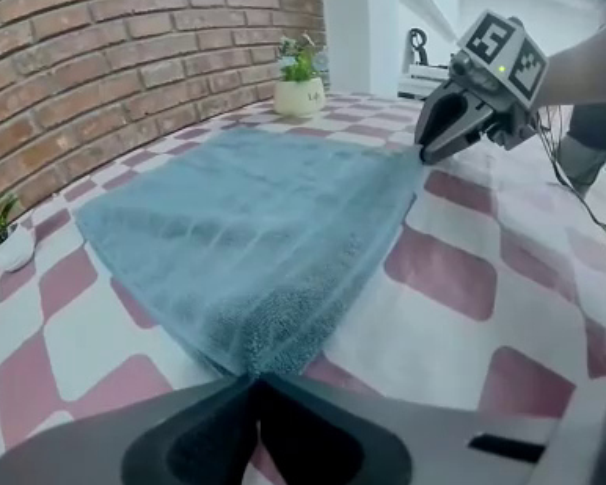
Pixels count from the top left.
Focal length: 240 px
(1) Distance of the spot at pixel (x=405, y=124) relative to the spot at pixel (x=327, y=228) in centimetres? Answer in JSON.
Solution: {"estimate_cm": 39.3}
(2) does the spot at pixel (x=222, y=145) exceed 67 centimeters in distance from the camera
Answer in JSON.
Solution: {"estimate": false}
(3) Which sits in front relative to the camera, the spot at pixel (x=347, y=385) or the spot at pixel (x=242, y=253)? Answer in JSON.
Solution: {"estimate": "spot at pixel (x=347, y=385)"}
(4) Tell me how much more distant the spot at pixel (x=405, y=124) is than the spot at pixel (x=441, y=346). [centimetres] Answer in JSON.
Solution: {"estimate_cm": 32.3}
(5) Could you estimate how far the spot at pixel (x=327, y=228) is from the camera in centimetres? Answer in JSON.
Solution: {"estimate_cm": 19.7}
(6) I need to know: is the spot at pixel (x=71, y=299) over 6.1 centimeters from the camera? Answer in JSON.
Solution: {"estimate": true}
(7) Tell me how far it is between the spot at pixel (x=441, y=346) and the spot at pixel (x=222, y=145). [centimetres] Answer in JSON.
Solution: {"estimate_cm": 39.5}
